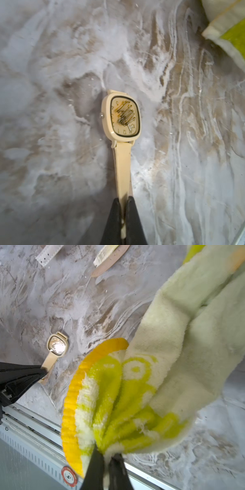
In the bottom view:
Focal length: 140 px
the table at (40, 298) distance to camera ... 23cm
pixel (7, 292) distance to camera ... 26cm
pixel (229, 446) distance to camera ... 17cm
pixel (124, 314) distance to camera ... 18cm
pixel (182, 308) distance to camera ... 13cm
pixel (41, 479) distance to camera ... 31cm
